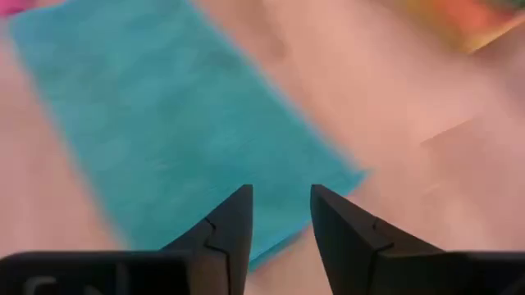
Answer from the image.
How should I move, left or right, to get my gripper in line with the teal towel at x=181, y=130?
Left, I think.
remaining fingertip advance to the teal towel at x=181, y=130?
3.9in from the fingertips.
